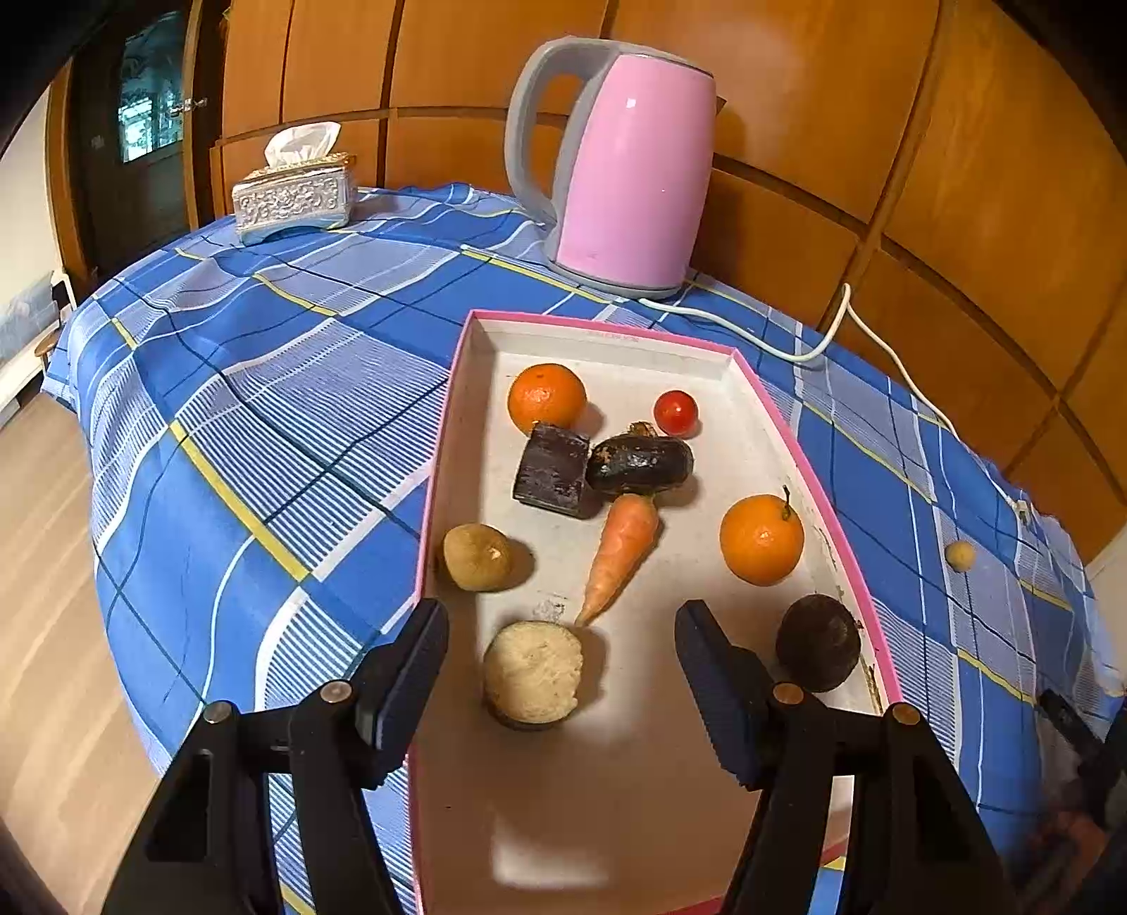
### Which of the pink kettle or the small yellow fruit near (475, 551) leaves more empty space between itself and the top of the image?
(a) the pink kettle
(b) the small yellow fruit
(b)

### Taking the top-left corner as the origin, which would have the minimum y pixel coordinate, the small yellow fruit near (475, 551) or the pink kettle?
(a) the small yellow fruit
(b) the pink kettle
(b)

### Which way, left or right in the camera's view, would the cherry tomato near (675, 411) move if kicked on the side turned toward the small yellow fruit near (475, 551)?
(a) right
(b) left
(a)

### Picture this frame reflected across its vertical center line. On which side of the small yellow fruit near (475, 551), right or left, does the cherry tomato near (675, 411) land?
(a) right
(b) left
(b)

